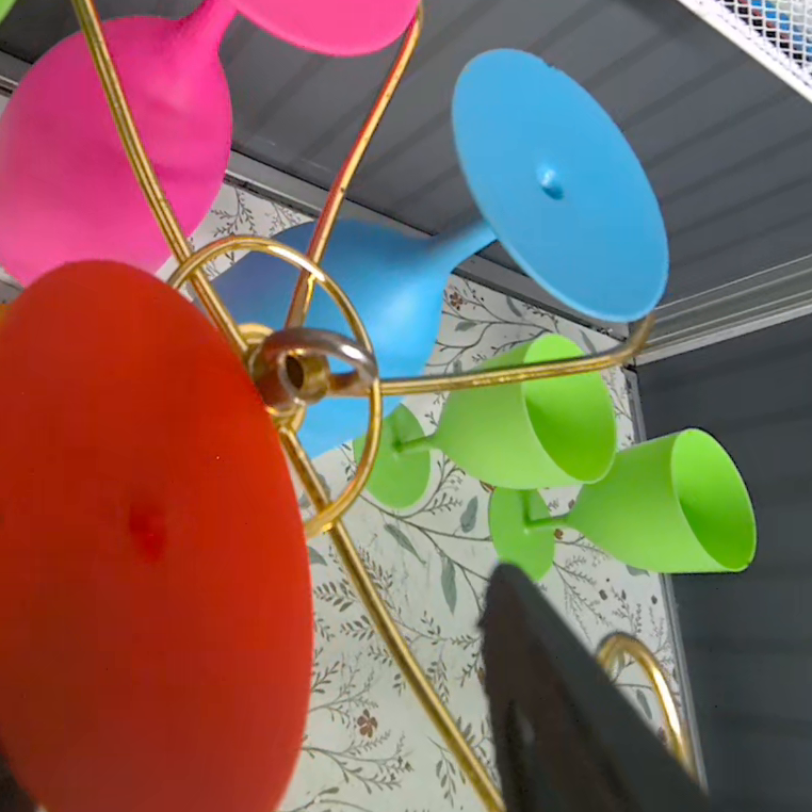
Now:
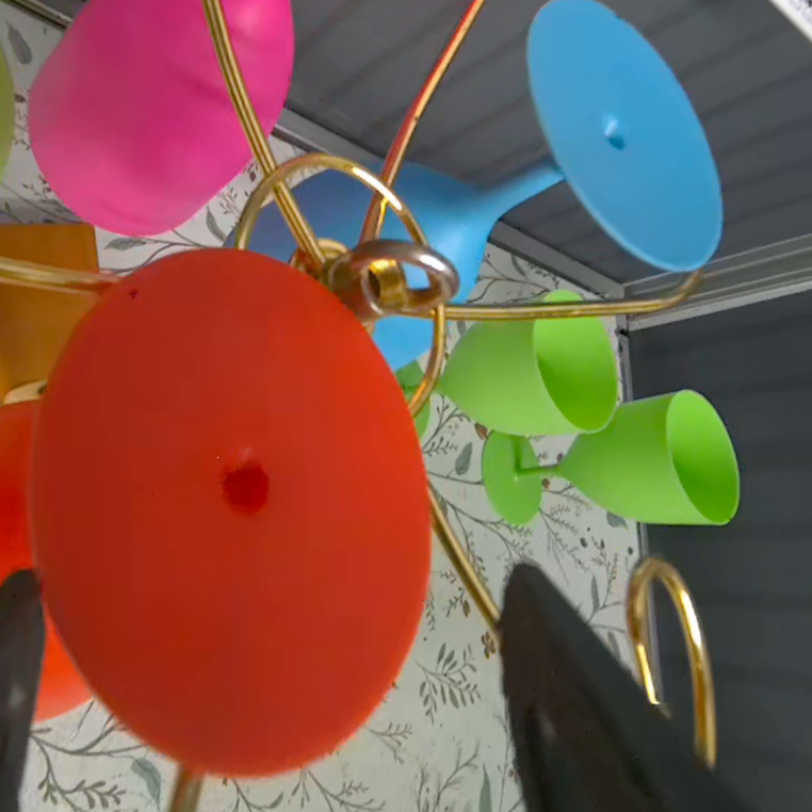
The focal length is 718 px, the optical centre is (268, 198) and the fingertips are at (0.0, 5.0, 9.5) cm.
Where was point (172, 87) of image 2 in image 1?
[110, 163]
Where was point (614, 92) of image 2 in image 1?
[548, 143]
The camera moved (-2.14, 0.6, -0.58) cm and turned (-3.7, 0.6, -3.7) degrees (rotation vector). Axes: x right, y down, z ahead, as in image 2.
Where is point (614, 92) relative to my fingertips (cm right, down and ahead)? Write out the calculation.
Same point in image 1: (548, 143)
Lens distortion: small
Corrected for the turn = (548, 143) rotated by (3.7, -0.6, 3.7) degrees = (546, 114)
Shift in x = 546 - 614 = -68 px
Pixels from centre = 546 - 268 = 278 px
Depth = (focal length * move right - pixels from centre * move ahead) / shift = (718 * (-2.14) - 278 * (-0.58)) / (-68) = (-1536.52 - (-161.24)) / (-68) = -1375.28 / (-68) = 20.2 cm
Right of the camera: about 9.8 cm
Down from the camera: about -2.8 cm
Offset = (right, down, depth) - fingertips = (9.8, -2.8, 20.2) - (0.0, 5.0, 9.5) = (9.8, -7.8, 10.7) cm
Is that point where the fingertips would close? no
